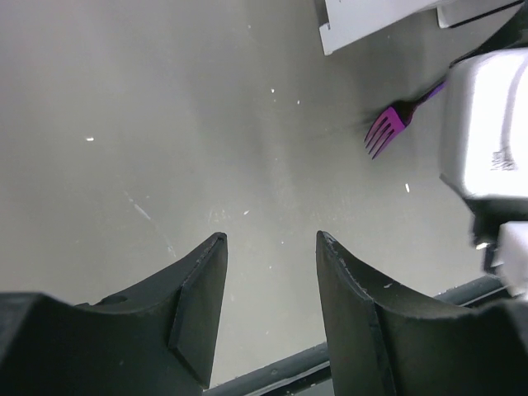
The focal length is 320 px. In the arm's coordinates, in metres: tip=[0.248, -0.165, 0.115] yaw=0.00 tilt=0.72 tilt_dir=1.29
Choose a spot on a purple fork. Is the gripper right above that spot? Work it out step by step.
Purple fork: pixel (391, 123)
Going straight down, the gripper lands at: (239, 200)
Error right in the image ~ 0.124 m
Error up in the image ~ 0.058 m
Image right, in the arm's axes = (cos(yaw), sin(yaw)) = (cos(0.00), sin(0.00)) = (1.000, 0.000)
Image up, in the arm's axes = (-sin(yaw), cos(yaw)) = (0.000, 1.000)
Move = error right * image right + error up * image up = 0.124 * (1.000, 0.000) + 0.058 * (0.000, 1.000) = (0.124, 0.058) m
Target = tip + move = (0.248, -0.165) + (0.124, 0.058) = (0.372, -0.107) m
Length of the move = sqrt(0.124**2 + 0.058**2) = 0.137 m
Lined up (within 0.02 m)? 0.137 >= 0.02, so no
